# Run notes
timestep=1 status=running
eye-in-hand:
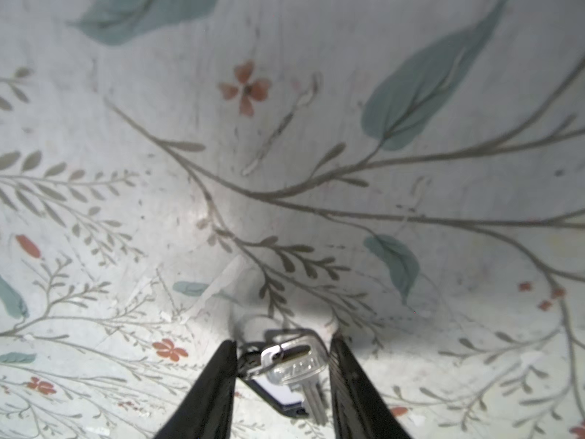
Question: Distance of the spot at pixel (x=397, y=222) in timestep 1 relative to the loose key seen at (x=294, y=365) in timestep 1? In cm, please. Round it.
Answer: 7

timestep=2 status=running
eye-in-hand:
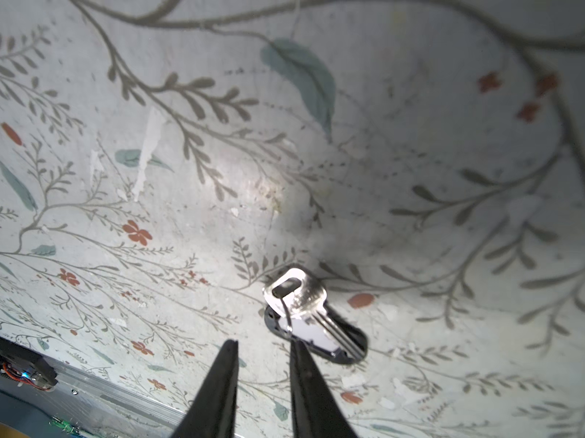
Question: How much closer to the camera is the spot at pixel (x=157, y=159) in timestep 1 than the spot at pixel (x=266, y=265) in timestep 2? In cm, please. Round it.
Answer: 4

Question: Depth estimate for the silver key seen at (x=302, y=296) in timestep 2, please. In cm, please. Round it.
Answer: 11

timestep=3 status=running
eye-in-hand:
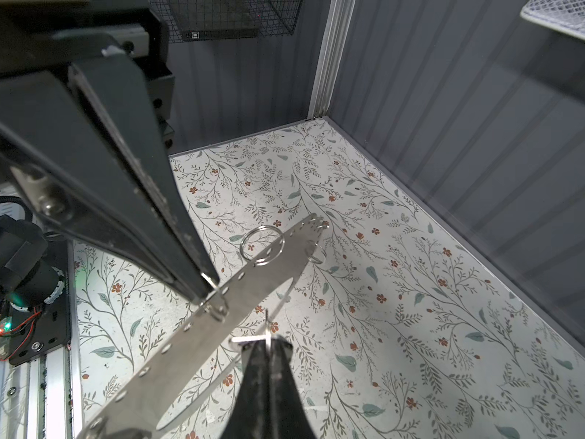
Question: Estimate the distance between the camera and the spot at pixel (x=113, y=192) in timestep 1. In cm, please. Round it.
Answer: 7

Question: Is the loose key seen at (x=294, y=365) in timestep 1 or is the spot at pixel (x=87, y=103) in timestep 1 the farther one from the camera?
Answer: loose key seen at (x=294, y=365) in timestep 1

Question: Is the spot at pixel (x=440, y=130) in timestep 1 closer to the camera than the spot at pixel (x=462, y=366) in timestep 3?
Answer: Yes.

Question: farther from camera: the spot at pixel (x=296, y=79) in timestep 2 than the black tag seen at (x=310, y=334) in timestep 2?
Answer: No.

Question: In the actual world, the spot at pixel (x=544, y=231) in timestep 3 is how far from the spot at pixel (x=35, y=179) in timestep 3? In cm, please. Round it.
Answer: 67

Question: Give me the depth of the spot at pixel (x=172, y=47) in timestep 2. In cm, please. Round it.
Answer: 6

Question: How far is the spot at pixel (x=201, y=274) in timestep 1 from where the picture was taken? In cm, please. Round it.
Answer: 8

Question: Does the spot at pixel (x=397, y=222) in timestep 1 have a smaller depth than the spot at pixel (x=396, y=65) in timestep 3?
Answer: Yes.

